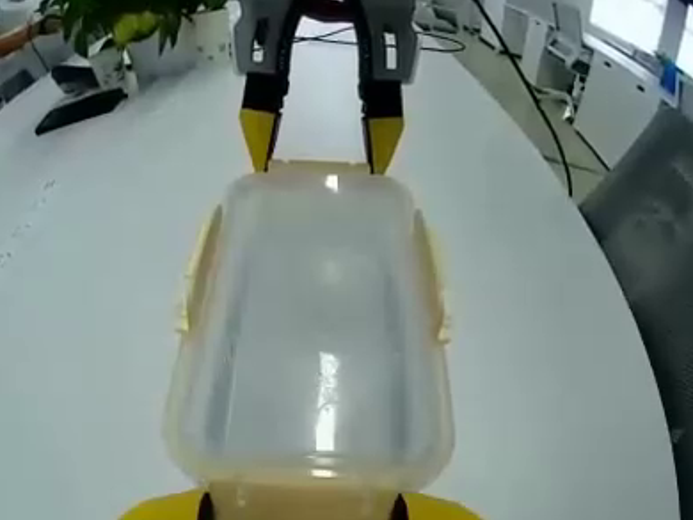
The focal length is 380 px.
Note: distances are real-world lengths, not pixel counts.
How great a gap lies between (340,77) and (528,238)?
0.395m

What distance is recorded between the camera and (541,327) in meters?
0.243

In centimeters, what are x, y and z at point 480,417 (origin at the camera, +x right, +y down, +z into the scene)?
(8.1, 8.8, 19.6)

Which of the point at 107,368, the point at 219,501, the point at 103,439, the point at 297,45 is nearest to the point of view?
the point at 219,501

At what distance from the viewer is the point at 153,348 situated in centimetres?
21.2

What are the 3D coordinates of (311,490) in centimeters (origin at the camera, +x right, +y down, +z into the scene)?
(-0.9, 6.7, 9.4)

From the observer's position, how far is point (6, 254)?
0.267 m

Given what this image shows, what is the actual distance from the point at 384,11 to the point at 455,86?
0.463 metres

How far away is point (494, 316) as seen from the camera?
0.247 metres

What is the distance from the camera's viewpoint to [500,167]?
388mm

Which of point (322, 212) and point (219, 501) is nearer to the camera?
point (219, 501)

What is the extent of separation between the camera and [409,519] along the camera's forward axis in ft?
0.271

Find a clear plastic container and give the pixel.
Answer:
(313, 325)

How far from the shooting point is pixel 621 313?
0.260m

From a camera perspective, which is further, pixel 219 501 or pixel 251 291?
pixel 251 291

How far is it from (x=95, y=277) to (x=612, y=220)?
49.1cm

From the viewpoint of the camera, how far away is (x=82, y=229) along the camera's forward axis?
289 millimetres

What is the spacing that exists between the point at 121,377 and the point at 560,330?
30.4 centimetres
